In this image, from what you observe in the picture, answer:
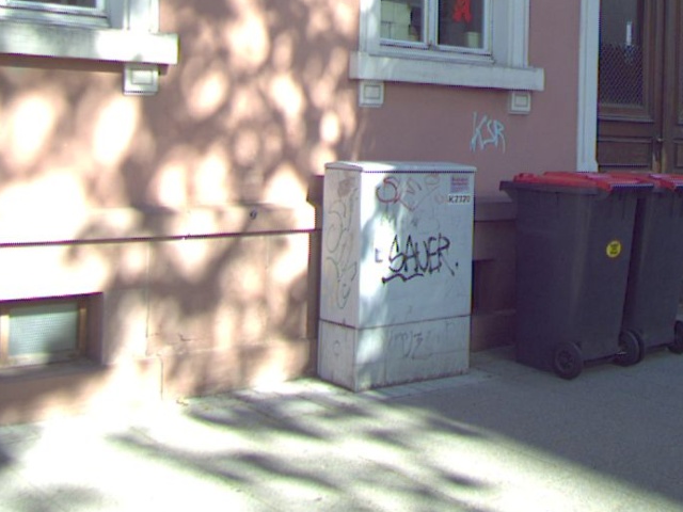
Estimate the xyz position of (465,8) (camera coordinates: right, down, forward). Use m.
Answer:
(0.76, -1.45, 6.33)

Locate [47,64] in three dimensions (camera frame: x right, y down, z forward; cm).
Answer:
(-126, -79, 456)

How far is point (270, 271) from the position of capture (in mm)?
5339

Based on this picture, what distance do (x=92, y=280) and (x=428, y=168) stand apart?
1.77 meters

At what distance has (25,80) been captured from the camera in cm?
452

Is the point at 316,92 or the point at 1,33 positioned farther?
the point at 316,92

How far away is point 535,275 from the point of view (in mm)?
5937

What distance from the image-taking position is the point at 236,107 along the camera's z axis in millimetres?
5189

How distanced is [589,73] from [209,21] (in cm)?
288

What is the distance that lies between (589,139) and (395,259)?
2.16 m

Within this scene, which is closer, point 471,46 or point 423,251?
point 423,251

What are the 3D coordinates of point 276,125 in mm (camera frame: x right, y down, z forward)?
(-323, -634, 5339)

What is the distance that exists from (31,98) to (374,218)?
1.70m

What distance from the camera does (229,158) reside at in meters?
5.19

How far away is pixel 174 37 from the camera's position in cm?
488

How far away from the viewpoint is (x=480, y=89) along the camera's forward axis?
6197mm

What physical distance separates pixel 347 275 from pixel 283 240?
0.37 m

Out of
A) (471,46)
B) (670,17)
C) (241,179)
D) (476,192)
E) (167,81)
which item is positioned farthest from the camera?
(670,17)

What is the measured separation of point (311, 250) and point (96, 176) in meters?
1.21

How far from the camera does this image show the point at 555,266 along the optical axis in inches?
229

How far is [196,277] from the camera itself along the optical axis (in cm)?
507

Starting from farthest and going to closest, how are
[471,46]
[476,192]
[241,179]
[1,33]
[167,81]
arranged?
[471,46], [476,192], [241,179], [167,81], [1,33]

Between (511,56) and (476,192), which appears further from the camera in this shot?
(511,56)
